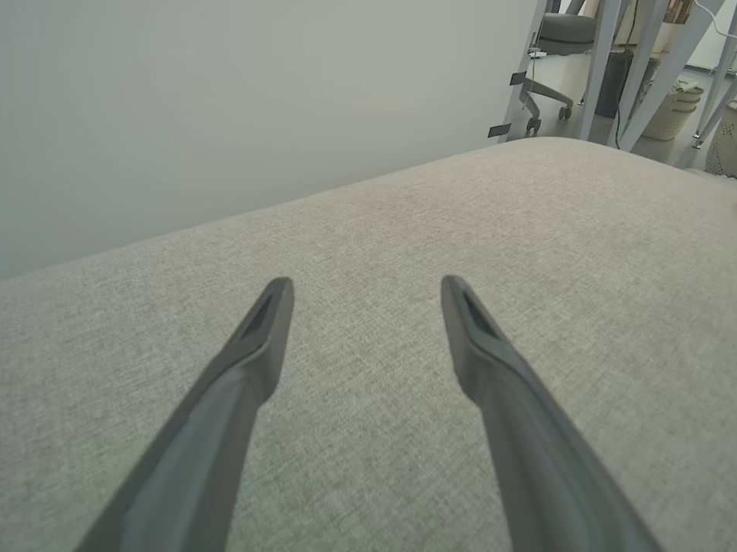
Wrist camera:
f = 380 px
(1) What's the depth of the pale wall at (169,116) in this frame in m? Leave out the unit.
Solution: 0.370
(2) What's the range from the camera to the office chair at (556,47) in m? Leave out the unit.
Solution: 1.438
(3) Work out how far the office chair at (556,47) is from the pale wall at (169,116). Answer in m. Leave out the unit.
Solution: 1.604
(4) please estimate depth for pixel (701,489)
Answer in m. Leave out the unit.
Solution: 0.123
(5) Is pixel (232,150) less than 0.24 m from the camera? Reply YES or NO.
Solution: NO
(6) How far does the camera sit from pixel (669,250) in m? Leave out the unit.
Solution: 0.246
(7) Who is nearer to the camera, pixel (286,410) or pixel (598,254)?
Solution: pixel (286,410)
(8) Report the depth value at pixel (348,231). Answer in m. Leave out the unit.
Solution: 0.238
